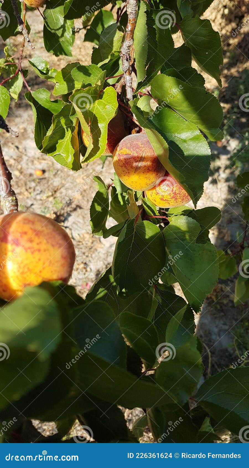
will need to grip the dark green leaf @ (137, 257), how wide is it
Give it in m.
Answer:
0.049 metres
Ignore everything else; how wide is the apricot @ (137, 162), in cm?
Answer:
5.1 centimetres
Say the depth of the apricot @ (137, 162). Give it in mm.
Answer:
380 millimetres
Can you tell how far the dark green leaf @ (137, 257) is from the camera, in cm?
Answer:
40.9 centimetres
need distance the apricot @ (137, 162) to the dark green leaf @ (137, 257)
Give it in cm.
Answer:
9.2 centimetres
